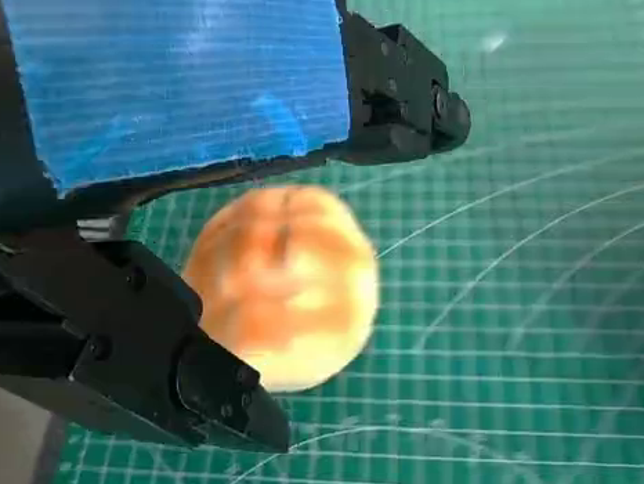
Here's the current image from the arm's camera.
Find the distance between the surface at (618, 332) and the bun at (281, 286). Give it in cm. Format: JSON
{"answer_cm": 13.1}
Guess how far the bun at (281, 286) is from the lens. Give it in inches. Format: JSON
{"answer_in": 7.4}
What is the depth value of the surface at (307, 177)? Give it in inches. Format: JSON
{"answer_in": 10.1}
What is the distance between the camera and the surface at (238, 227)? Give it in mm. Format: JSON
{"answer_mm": 203}
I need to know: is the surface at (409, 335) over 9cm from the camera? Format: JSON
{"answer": true}
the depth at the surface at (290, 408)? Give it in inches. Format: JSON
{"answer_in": 8.2}
